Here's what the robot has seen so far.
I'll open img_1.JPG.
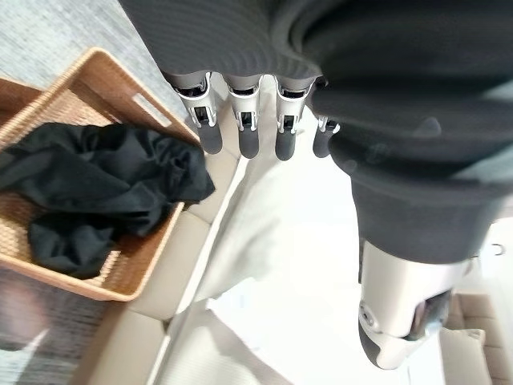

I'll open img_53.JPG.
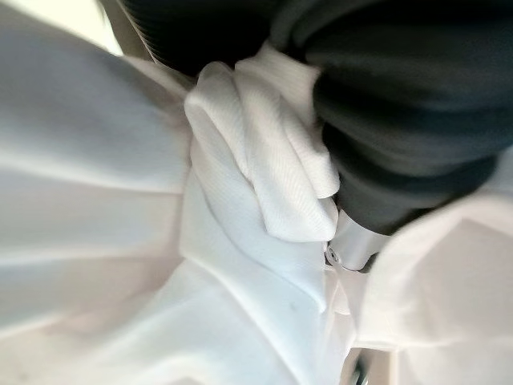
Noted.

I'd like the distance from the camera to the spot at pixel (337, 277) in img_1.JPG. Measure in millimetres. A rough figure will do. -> 517 millimetres.
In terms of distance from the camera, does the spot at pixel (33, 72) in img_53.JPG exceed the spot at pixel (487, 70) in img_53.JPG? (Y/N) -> Y.
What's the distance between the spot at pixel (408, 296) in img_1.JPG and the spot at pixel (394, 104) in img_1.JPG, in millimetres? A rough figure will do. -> 47 millimetres.
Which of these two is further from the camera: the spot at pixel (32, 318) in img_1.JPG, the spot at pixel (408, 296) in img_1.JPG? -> The spot at pixel (32, 318) in img_1.JPG.
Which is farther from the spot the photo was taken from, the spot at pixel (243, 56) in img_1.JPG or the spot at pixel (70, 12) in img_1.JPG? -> The spot at pixel (70, 12) in img_1.JPG.
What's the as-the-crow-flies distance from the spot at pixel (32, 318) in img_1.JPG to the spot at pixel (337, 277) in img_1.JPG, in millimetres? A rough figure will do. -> 601 millimetres.
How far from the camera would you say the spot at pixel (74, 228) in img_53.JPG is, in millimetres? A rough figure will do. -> 83 millimetres.
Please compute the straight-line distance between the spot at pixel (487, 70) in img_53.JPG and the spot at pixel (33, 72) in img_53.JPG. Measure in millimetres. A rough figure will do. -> 111 millimetres.
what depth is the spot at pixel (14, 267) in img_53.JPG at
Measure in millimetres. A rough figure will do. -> 78 millimetres.
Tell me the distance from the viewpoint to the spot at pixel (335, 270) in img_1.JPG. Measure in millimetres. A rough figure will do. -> 521 millimetres.
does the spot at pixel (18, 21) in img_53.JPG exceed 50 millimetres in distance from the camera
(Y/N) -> Y.
